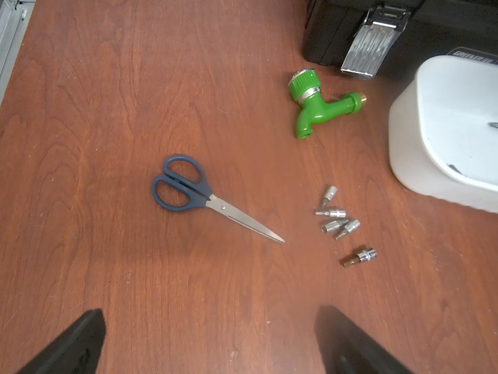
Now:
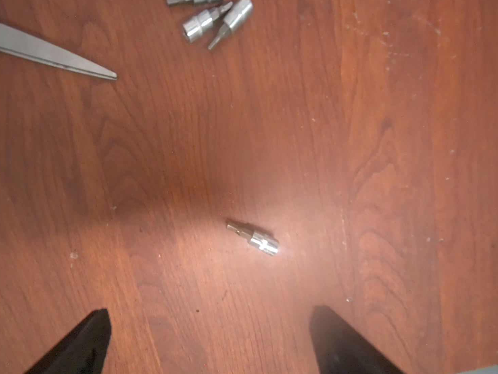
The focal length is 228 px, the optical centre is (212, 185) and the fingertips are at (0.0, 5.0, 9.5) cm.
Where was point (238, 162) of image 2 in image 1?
[352, 308]
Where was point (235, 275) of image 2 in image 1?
out of view
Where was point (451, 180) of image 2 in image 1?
out of view
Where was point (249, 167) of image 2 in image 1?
[359, 313]
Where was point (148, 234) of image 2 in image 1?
[289, 349]
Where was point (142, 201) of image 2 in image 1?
[288, 322]
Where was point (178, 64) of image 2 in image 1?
[317, 242]
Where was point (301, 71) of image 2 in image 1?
[386, 260]
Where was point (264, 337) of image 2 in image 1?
out of view
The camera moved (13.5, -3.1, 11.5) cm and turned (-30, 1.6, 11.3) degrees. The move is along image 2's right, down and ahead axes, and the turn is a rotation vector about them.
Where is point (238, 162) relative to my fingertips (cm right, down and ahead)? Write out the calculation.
In image 1: (352, 308)
Lens distortion: small
With the camera's turn undone = (352, 308) rotated by (30, -1.6, -11.3) degrees = (339, 153)
Parallax in x = 339 − 238 = 101 px
Pixels from centre = 339 − 212 = 127 px
Depth = (focal length × move right − pixels from centre × move ahead) / parallax = (228 × 13.5 − 127 × 11.5) / 101 = (3078 − 1460.5) / 101 = 1617.5 / 101 = 16.0 cm
Right of the camera = (x − centre x) × depth / focal length = (238 − 212) × 16.0 / 228 = 1.8 cm
Down from the camera = (y − centre y) × depth / focal length = (162 − 185) × 16.0 / 228 = -1.6 cm
Offset = (right, down, depth) − fingertips = (1.8, -1.6, 16.0) − (0.0, 5.0, 9.5) = (1.8, -6.6, 6.5) cm
Between the fingers? no
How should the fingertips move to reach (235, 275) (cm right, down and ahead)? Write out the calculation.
In image 1: out of view, so can't triangulate
Depth ≈ 17.4 cm
Right of the camera ≈ 1.8 cm
Down from the camera ≈ 6.4 cm
Offset = (right, down, depth) − fingertips = (1.8, 6.4, 17.4) − (0.0, 5.0, 9.5) = (1.8, 1.4, 7.9) cm
Between the fingers? no
